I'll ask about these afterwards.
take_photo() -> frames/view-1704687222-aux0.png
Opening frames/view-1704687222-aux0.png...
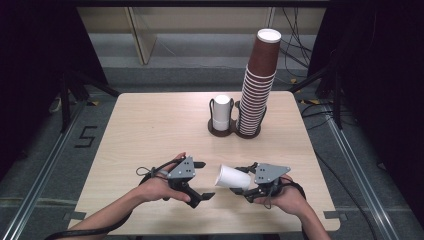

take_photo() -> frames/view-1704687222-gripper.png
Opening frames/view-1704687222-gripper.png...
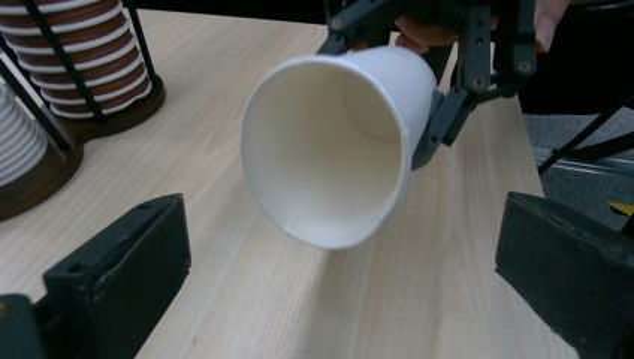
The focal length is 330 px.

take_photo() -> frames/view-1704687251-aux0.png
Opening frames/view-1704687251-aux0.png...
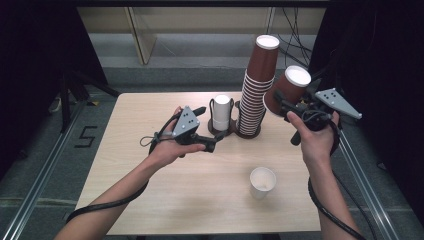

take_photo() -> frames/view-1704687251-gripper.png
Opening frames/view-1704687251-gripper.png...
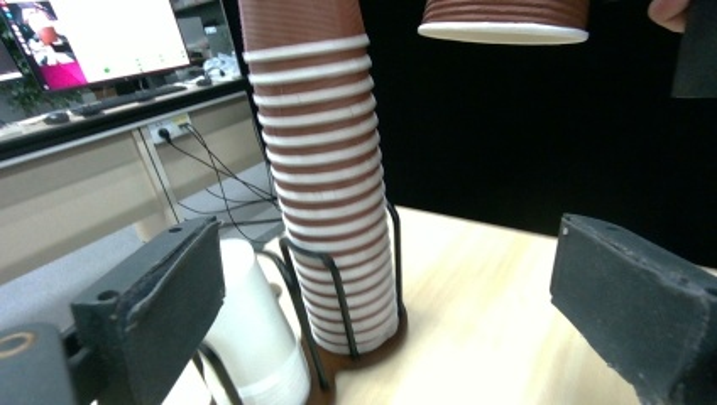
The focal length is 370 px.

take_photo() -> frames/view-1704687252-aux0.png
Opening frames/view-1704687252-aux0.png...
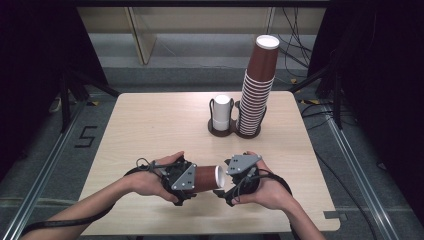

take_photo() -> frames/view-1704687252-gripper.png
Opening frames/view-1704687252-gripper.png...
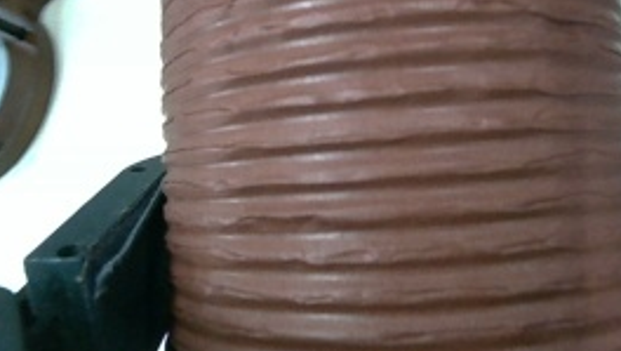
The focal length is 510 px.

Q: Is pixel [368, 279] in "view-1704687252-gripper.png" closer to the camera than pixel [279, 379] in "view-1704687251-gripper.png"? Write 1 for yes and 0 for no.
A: 1
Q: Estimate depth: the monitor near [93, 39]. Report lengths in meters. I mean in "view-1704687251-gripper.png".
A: 1.471 meters
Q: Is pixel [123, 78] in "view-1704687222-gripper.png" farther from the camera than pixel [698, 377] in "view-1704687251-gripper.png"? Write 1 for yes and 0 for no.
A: 1
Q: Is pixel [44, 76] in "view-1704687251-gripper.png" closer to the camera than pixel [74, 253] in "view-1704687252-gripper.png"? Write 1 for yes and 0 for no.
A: 0
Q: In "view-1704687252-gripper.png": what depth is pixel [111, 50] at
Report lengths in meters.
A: 0.272 meters
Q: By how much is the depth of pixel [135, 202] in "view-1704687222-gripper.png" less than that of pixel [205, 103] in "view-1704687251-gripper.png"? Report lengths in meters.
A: 0.866 meters
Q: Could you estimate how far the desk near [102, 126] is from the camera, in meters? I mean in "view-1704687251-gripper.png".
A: 0.882 meters
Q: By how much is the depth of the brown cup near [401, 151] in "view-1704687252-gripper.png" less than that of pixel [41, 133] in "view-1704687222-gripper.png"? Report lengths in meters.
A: 0.195 meters
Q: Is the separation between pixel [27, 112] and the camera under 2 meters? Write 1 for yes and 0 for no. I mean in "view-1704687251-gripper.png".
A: 0
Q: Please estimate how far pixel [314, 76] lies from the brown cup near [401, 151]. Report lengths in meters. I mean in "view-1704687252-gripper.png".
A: 0.013 meters
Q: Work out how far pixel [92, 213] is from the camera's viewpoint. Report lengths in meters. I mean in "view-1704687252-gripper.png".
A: 0.076 meters
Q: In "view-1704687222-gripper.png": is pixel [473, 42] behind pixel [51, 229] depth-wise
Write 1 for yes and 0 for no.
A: 0
